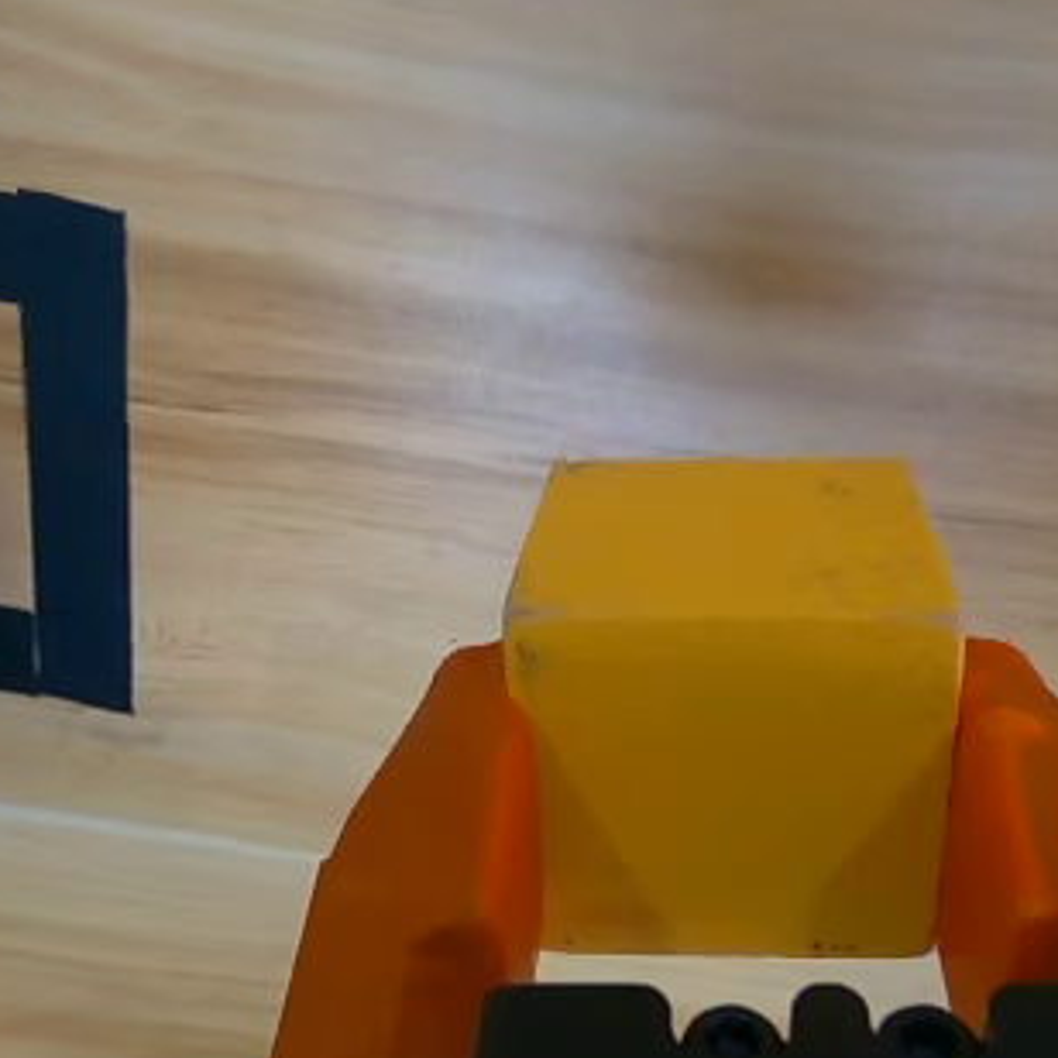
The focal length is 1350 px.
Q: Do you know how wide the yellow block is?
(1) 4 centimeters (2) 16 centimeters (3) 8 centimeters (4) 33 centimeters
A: (1) 4 centimeters
